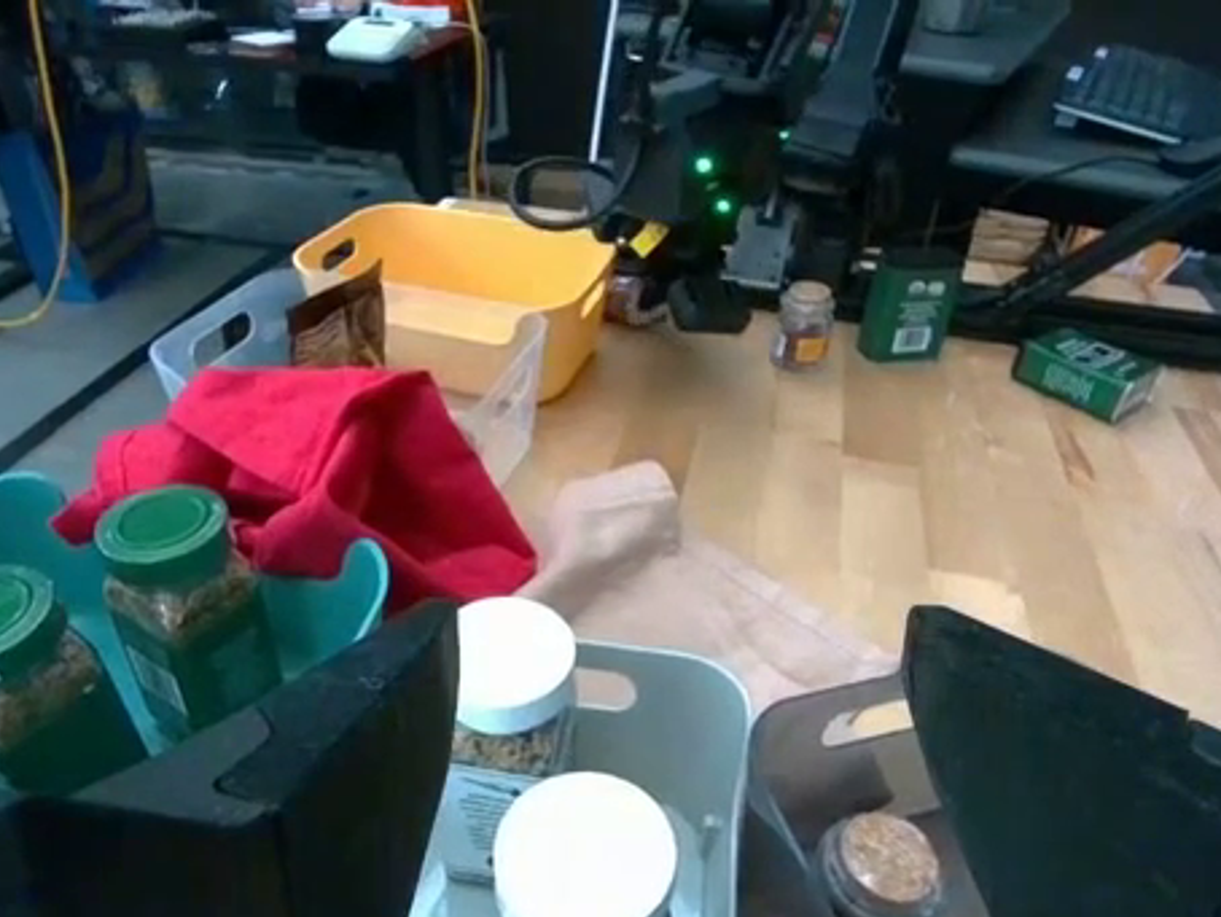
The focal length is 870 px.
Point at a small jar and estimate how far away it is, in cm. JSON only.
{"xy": [584, 832], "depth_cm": 22.1}
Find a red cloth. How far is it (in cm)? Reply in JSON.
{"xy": [334, 455], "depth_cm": 37.9}
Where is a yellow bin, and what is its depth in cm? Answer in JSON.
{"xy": [482, 270], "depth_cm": 69.6}
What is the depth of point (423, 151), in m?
2.51
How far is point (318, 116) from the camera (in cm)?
254.7
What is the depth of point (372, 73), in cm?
207.3
